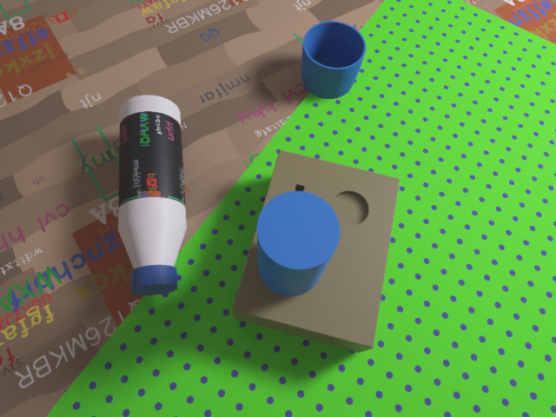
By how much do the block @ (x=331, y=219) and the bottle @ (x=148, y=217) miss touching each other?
42mm

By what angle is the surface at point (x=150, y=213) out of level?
10°

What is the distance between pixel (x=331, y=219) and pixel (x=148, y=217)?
128mm

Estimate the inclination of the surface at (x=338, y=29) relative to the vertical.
1°

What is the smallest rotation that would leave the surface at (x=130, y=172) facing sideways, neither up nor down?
65°

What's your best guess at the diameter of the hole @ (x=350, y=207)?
26mm

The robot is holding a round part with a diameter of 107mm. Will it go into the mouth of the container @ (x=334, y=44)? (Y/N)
N

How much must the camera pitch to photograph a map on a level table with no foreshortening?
23°

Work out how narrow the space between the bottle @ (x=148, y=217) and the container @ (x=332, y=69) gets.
112mm

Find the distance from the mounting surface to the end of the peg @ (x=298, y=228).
67mm

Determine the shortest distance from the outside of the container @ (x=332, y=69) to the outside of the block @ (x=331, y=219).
83mm

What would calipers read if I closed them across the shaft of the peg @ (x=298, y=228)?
42mm

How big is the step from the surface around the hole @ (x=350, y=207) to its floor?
5mm

